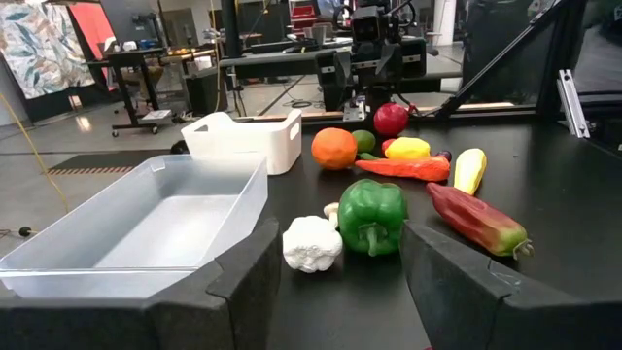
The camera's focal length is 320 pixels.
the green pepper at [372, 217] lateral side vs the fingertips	Right
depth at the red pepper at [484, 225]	0.320 meters
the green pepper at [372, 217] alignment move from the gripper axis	Right 0.046 meters and down 0.084 meters
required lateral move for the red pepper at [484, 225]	Right
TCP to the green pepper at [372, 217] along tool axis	0.177 meters
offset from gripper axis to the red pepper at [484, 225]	Right 0.164 meters and down 0.099 meters
